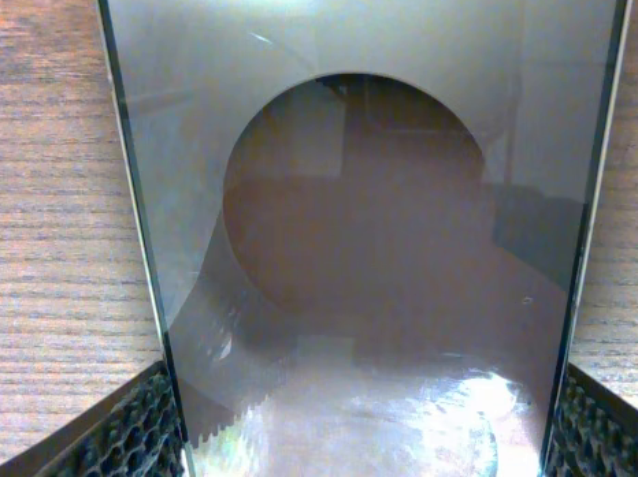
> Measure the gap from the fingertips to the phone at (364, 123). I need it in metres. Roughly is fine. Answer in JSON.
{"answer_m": 0.06}
